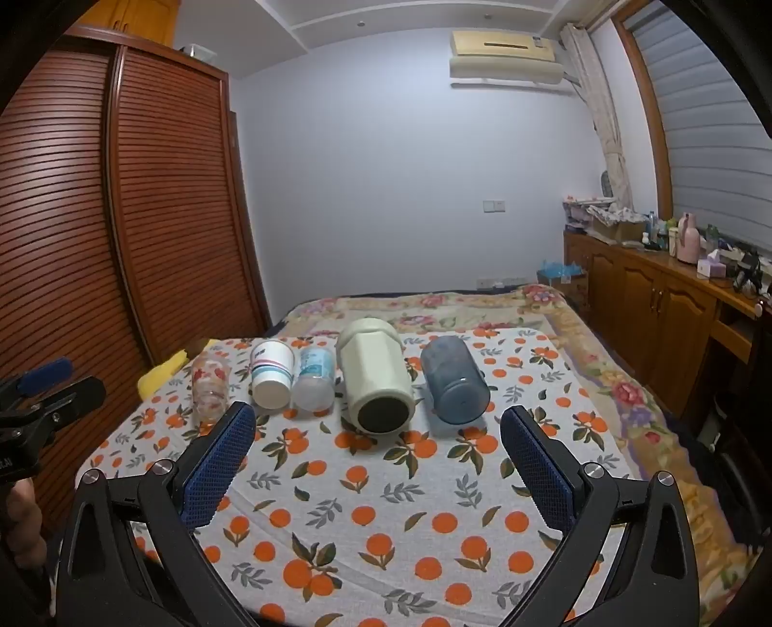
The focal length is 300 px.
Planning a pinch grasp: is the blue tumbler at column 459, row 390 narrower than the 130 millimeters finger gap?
Yes
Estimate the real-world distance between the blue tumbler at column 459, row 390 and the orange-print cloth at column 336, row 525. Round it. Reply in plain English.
The blue tumbler at column 459, row 390 and the orange-print cloth at column 336, row 525 are 18 centimeters apart.
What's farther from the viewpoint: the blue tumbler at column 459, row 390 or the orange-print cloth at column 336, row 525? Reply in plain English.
Of the blue tumbler at column 459, row 390 and the orange-print cloth at column 336, row 525, the one with the larger depth is the blue tumbler.
